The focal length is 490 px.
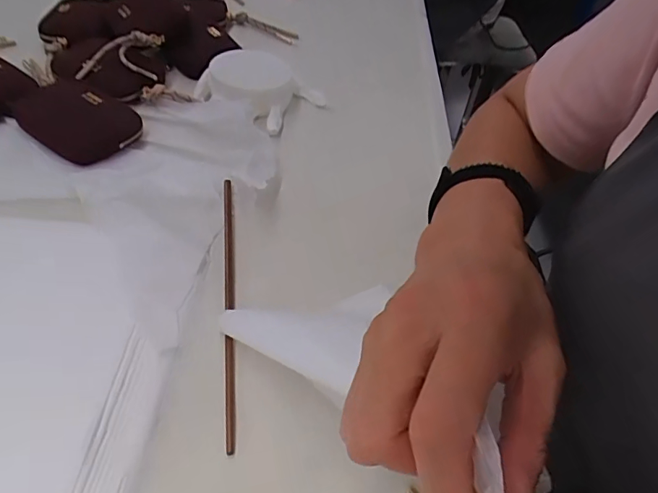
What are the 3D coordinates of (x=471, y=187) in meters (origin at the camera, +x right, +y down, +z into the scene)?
(0.087, -0.036, 0.298)

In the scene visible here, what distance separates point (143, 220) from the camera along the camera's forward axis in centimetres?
40.0

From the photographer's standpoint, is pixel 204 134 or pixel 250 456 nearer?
pixel 250 456

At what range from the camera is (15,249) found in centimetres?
39.9

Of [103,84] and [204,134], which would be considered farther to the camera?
[103,84]

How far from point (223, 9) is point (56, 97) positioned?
465 mm

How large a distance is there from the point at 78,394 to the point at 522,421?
1.392ft

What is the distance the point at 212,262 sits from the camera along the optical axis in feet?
1.306

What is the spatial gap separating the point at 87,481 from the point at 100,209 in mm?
212

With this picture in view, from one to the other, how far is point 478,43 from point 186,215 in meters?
1.095

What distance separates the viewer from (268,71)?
2.292 feet

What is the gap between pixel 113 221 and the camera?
396 mm

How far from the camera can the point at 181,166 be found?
466 millimetres

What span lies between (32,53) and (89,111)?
0.214 meters

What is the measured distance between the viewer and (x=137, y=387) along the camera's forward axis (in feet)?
1.030

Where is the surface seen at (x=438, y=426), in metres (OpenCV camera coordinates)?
(0.033, 0.054, 0.148)

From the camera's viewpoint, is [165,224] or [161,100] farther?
[161,100]

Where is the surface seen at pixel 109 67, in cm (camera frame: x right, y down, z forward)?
(-24.7, -20.2, 55.3)

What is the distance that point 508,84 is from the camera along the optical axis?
38.6 centimetres

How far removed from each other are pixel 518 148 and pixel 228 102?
291 millimetres

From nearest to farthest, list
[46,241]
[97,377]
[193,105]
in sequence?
[46,241] < [97,377] < [193,105]

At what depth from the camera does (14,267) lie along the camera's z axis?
15.93 inches

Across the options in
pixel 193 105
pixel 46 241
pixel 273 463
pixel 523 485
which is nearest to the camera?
pixel 523 485
